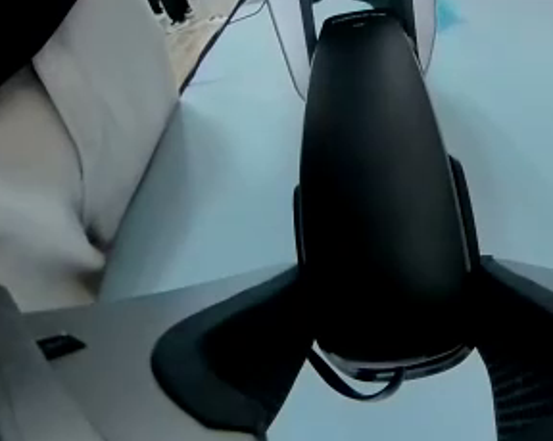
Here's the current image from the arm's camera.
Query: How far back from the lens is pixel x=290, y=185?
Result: 245 millimeters.
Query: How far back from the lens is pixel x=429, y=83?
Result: 266 millimeters.
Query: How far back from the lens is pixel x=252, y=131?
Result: 294 millimeters.
